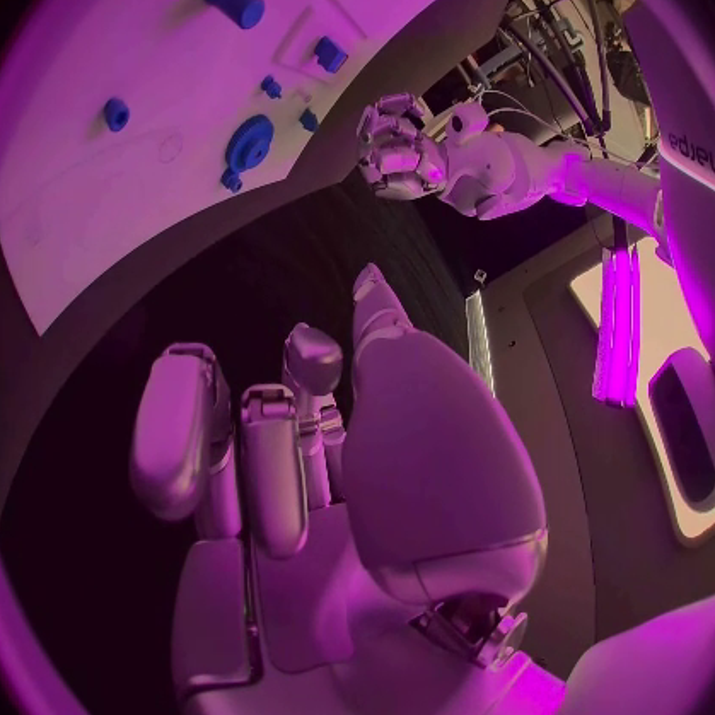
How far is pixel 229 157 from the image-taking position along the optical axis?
19.3cm

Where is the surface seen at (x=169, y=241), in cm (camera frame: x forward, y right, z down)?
(22.5, -24.1, -12.0)

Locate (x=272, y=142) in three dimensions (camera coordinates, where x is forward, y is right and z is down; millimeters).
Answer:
(248, -116, -231)

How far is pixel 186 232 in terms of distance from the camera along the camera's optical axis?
0.248 m

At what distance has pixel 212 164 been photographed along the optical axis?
188 mm

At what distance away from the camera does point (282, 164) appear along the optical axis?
0.321 m

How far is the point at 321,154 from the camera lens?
426 mm

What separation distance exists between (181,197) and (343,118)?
32.1 centimetres

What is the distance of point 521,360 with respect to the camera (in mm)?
1774

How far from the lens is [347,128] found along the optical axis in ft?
1.315

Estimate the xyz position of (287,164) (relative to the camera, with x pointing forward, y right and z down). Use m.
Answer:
(0.334, -0.122, -0.265)

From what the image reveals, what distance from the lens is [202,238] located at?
11.60 inches

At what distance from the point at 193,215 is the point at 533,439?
6.441ft

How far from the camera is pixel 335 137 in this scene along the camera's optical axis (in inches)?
15.70
